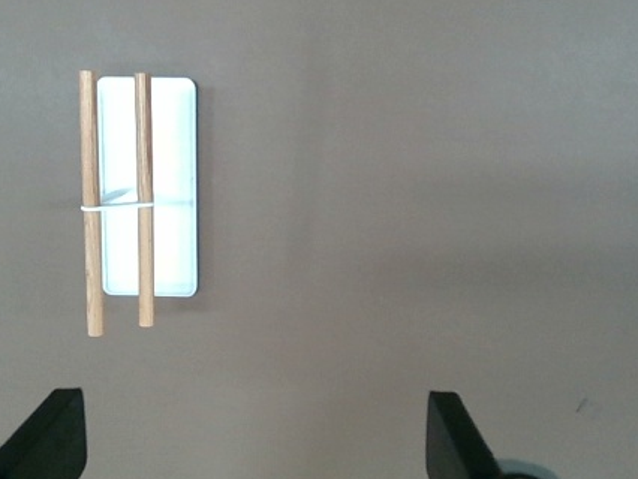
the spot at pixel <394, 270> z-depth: 25.9 in
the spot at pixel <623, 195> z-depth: 25.5 in
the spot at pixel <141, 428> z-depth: 27.0 in
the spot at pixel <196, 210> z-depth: 25.1 in
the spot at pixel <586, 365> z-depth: 27.0 in
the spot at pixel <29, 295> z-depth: 25.7 in
